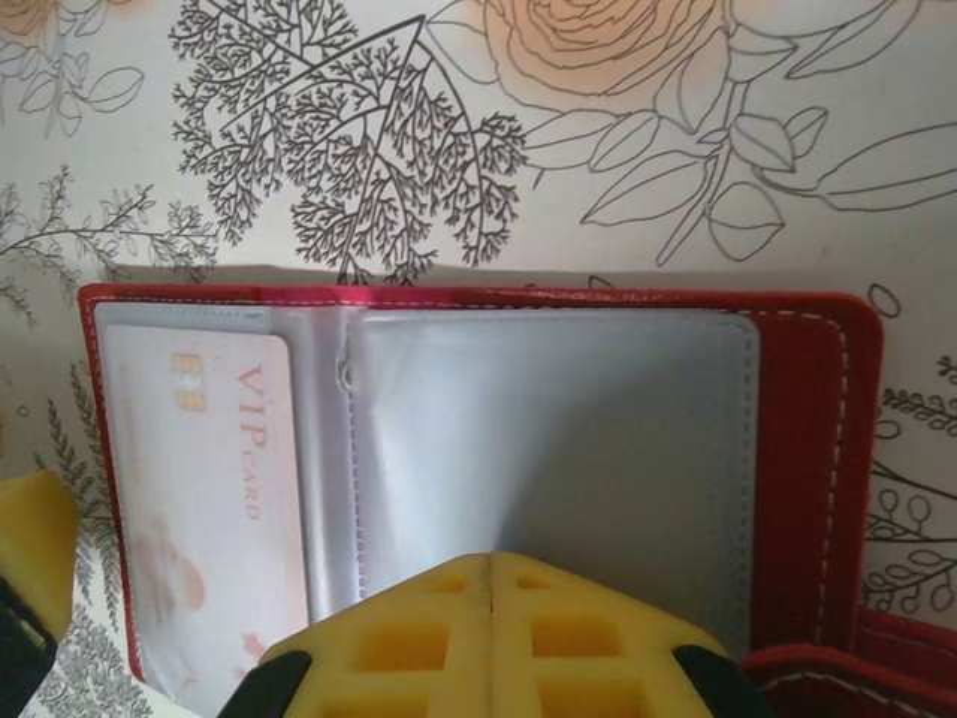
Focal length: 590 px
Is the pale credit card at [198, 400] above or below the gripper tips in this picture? above
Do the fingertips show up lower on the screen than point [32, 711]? no
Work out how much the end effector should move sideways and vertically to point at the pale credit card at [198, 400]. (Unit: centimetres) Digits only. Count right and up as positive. (-5.8, +1.5)
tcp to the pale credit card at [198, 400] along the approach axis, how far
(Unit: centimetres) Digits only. 3.3
